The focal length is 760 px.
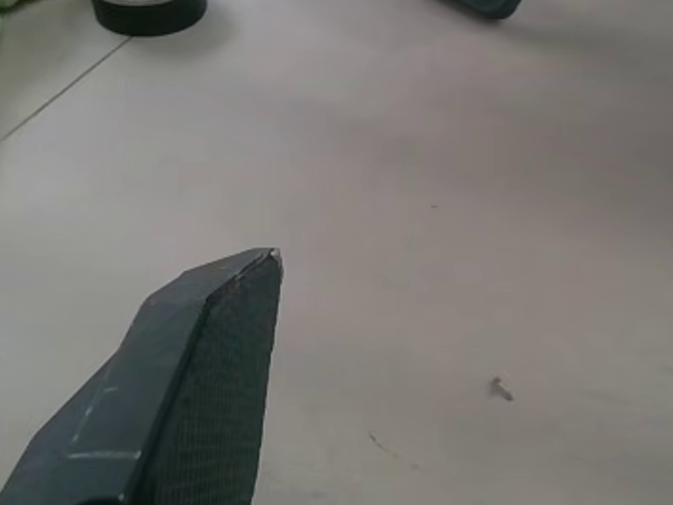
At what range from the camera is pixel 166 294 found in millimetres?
84

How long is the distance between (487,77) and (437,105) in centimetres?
2.9

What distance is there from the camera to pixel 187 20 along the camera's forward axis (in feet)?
1.123

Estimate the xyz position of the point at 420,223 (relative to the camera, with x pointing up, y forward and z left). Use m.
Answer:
(0.010, 0.256, -0.029)

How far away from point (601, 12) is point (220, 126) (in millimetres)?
185

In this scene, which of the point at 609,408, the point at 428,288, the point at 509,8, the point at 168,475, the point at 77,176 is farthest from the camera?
the point at 509,8

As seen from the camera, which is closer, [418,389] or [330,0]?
[418,389]

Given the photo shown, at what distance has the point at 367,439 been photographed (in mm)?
206

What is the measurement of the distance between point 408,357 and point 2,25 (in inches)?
9.86

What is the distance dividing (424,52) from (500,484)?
196 millimetres

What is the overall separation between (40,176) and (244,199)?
7.6 cm

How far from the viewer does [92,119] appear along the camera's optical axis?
0.304 meters

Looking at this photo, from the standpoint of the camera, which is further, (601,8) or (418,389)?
(601,8)

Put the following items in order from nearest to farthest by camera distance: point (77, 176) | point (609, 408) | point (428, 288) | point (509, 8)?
point (609, 408) → point (428, 288) → point (77, 176) → point (509, 8)

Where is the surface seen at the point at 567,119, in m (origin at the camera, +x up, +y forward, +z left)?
(0.053, 0.289, -0.091)

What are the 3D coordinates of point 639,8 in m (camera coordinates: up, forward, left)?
(0.116, 0.340, -0.144)

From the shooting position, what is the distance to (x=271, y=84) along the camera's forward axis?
0.314 meters

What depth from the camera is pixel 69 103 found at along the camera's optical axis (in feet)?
1.022

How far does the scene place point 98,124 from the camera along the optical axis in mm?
302

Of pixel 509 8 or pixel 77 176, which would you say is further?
pixel 509 8

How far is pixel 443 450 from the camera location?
0.662 feet

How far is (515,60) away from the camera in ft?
1.040

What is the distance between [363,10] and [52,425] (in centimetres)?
30.9
